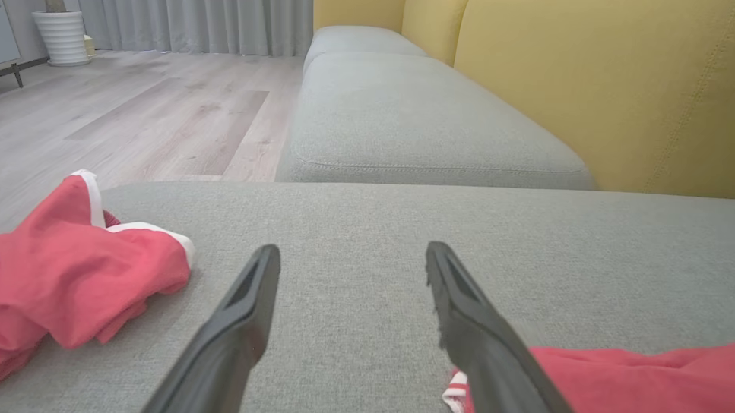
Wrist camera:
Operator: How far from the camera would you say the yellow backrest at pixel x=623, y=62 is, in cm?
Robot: Looks like 68.2 cm.
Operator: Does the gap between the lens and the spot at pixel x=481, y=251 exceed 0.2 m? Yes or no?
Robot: yes
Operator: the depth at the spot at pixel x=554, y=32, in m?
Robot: Somewhere near 0.896 m.
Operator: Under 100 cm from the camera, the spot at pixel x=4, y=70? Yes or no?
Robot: no
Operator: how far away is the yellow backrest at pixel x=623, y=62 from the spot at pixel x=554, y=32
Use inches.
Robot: roughly 10.3 in
